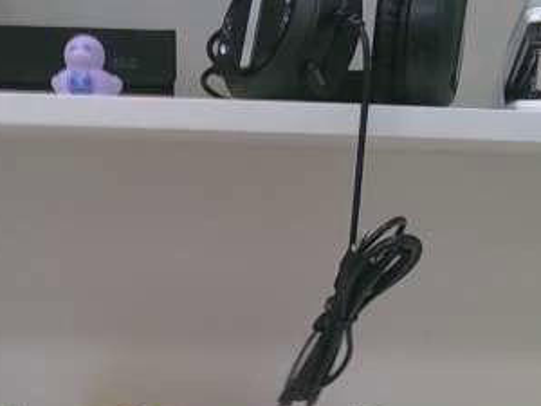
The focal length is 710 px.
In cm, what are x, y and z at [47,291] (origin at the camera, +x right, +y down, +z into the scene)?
(-20.7, 8.2, 63.2)

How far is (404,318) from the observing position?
69.6 centimetres

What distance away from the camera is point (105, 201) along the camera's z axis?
0.638 metres

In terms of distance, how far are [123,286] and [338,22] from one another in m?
0.325

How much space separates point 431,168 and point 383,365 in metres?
0.192

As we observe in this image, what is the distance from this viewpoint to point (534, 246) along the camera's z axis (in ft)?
2.353

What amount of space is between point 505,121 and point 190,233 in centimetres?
30.5

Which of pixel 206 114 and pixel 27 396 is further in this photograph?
pixel 27 396

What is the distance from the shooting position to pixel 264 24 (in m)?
0.455

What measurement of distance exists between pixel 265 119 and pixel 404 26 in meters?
0.109

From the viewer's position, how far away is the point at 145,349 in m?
0.651

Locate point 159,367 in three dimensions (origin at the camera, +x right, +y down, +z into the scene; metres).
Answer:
(-0.105, 0.156, 0.654)

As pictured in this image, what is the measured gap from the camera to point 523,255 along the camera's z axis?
71.6cm

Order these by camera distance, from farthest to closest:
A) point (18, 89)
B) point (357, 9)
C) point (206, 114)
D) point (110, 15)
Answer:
point (110, 15)
point (18, 89)
point (357, 9)
point (206, 114)

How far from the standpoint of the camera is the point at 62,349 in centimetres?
63.7

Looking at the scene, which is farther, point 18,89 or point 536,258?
point 536,258

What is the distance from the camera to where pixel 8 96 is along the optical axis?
39.0cm

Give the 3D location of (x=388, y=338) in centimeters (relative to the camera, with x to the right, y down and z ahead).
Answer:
(11.1, 13.1, 69.4)

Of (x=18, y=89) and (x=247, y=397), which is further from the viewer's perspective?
(x=247, y=397)

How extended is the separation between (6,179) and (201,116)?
293 millimetres

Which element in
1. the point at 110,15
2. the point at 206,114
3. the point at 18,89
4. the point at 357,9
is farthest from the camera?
the point at 110,15

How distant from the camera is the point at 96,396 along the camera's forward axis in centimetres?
64.4

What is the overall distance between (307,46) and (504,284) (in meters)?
0.379
